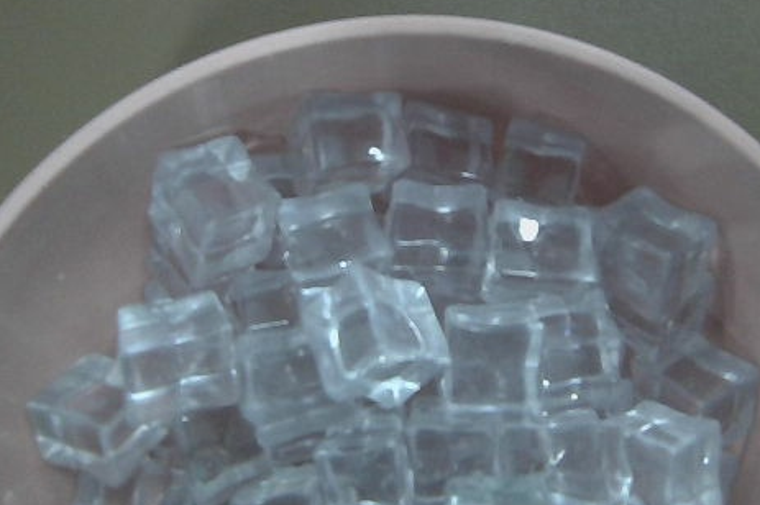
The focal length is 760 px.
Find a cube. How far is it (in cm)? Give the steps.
Location: (81, 427)
Edges: (55, 380), (130, 474)
Span in the image = sqrt((130 - 55)**2 + (474 - 380)**2) = 120 px
Actual span ~ 2.9 cm
Distance from the camera = focal length * actual span / span in the image = 760 * 2.9 / 120 = 18.4 cm
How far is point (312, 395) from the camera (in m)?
0.17
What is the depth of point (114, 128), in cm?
14.1
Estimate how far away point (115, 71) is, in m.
0.24
